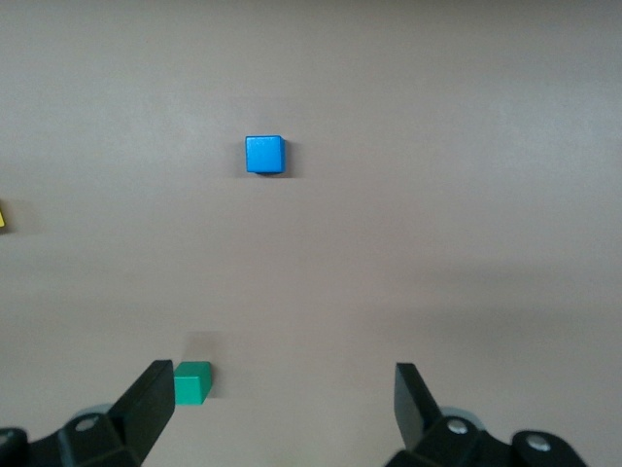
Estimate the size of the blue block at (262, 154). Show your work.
True size ≈ 5.4 cm
Edges: (246, 154), (285, 154)
Apparent size = 285 − 246 = 39 px
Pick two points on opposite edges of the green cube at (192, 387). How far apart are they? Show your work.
True size ≈ 6.4 cm
Edges: (192, 362), (192, 404)
Apparent size = 404 − 362 = 42 px
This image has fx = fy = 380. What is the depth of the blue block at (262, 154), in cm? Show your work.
Depth = focal length × true size / apparent size = 380 × 5.4 / 39 = 52.6 cm
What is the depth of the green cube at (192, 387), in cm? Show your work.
Depth = focal length × true size / apparent size = 380 × 6.4 / 42 = 57.9 cm
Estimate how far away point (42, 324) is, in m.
0.630
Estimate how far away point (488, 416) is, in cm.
62.2
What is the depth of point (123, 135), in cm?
57.6
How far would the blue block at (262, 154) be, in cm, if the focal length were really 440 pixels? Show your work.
Depth = focal length × true size / apparent size = 440 × 5.4 / 39 = 60.9 cm
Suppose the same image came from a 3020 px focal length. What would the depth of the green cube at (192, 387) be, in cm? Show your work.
Depth = focal length × true size / apparent size = 3020 × 6.4 / 42 = 460.2 cm
